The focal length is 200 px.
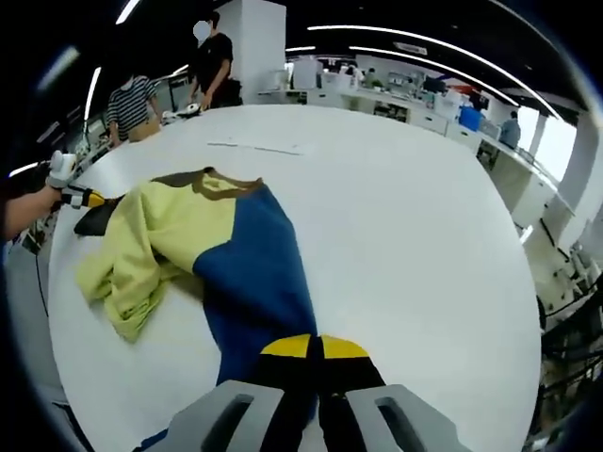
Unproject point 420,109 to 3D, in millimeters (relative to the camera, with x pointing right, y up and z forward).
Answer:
(1123, 1333, 1457)

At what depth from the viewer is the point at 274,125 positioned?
19.89 inches

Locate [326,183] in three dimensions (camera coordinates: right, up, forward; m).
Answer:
(0.024, 0.083, 0.275)

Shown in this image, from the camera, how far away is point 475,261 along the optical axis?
18.0cm

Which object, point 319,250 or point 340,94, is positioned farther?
point 340,94

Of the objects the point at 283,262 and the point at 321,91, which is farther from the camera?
the point at 321,91

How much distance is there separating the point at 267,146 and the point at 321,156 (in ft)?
0.415

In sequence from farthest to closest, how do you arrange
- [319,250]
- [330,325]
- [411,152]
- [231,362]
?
1. [411,152]
2. [319,250]
3. [330,325]
4. [231,362]

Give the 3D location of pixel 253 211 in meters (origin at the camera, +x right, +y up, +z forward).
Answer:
(-0.060, 0.033, 0.209)

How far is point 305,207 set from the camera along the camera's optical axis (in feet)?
0.777

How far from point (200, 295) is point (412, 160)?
1.400 ft

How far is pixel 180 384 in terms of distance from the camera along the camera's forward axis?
9.9 centimetres

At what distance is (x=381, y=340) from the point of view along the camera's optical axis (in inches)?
5.21

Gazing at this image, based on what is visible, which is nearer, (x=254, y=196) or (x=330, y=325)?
(x=330, y=325)

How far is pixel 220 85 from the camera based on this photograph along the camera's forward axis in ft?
3.002

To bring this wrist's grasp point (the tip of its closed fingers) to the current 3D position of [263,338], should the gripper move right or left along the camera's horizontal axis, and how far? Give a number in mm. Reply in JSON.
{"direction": "left", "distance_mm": 43}

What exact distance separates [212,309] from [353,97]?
110.12 inches

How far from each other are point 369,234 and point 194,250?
0.172m

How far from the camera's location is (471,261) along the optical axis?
180 mm

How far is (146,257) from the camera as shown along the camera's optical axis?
0.131 meters

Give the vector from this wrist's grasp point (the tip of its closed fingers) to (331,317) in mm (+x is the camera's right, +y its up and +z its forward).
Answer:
(6, -4, 19)

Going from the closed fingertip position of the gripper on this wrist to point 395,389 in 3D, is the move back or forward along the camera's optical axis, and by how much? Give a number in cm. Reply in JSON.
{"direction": "back", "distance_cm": 7.6}

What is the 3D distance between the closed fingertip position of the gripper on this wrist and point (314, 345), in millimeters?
31

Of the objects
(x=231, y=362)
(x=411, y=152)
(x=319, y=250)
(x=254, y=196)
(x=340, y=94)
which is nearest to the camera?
(x=231, y=362)

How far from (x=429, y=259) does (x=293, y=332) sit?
0.513 ft

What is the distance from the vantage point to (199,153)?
38.3 cm

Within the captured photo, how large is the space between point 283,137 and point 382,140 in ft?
0.785
